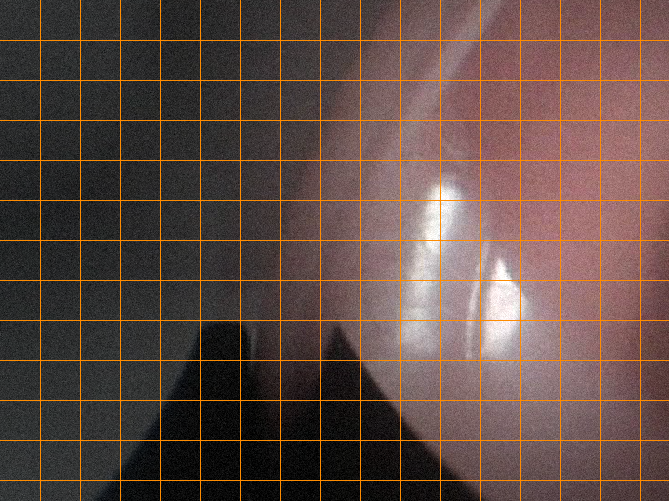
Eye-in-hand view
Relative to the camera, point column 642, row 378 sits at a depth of 15.5 cm.
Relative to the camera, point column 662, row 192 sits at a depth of 14.1 cm.
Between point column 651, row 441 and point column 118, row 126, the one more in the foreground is point column 118, row 126.
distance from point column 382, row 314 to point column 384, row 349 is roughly 0.6 cm
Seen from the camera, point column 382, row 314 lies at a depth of 12.9 cm.
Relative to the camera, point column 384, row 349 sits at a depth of 13.2 cm.
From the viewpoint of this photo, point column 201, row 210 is 13.1 cm away.
